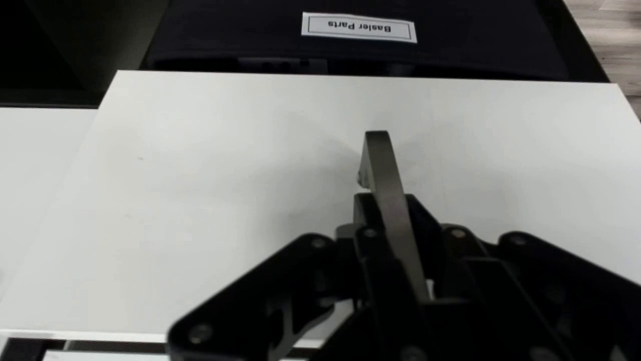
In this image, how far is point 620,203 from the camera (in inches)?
7.67

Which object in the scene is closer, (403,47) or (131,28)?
(403,47)

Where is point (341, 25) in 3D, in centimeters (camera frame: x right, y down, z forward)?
(1.5, -12.2, 28.7)

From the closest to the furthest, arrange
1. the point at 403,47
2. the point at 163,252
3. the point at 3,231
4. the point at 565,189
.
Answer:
the point at 163,252 < the point at 565,189 < the point at 3,231 < the point at 403,47

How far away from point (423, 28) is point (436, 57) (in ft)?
0.109

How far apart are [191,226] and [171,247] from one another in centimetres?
1.3

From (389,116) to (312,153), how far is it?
56 millimetres

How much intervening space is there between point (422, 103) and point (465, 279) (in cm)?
16.0

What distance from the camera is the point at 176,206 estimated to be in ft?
0.624

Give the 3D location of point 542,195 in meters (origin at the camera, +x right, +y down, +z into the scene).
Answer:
(0.118, 0.007, 0.197)

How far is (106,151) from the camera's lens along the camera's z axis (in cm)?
21.1

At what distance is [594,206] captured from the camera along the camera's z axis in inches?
7.63

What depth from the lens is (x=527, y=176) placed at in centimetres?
20.4

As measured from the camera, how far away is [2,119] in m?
0.276

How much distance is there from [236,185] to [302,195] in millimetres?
36

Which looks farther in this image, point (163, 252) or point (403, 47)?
point (403, 47)

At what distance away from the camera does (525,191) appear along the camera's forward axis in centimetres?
19.9

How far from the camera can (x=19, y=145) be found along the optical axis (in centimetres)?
26.3

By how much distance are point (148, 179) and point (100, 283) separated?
5.8cm

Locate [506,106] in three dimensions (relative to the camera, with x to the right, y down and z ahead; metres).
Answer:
(0.118, -0.048, 0.235)

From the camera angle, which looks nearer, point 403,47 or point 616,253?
point 616,253

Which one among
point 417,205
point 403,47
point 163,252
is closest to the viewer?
point 417,205

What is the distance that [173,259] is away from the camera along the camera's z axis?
173 mm
